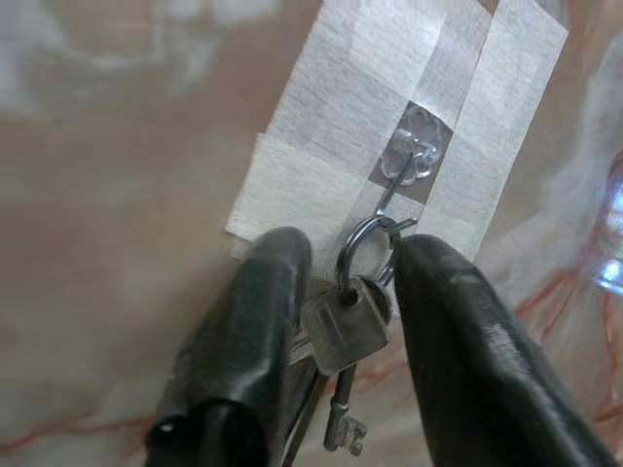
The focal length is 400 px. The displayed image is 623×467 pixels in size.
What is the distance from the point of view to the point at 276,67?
0.318 feet

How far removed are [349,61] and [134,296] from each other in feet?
0.270

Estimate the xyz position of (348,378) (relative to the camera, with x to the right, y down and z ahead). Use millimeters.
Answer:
(13, 49, 127)

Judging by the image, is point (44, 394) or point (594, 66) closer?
point (44, 394)

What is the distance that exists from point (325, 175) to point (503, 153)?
0.232 ft

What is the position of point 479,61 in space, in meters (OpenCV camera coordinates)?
(0.054, -0.052, 0.124)

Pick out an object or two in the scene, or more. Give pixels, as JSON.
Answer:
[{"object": "taped clear wall hook", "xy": [409, 161]}]

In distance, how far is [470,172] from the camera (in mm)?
135

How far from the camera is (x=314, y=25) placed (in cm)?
9.8

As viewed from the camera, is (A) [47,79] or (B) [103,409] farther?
(B) [103,409]

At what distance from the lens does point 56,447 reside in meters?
0.103

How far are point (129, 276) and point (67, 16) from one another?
0.188 feet

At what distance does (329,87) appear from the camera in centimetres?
10.4

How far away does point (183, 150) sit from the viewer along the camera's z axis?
0.307ft

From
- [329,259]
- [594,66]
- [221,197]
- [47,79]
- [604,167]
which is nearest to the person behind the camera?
[47,79]

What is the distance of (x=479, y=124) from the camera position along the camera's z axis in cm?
13.0

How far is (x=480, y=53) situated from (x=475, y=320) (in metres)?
0.096

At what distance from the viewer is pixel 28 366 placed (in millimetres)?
94
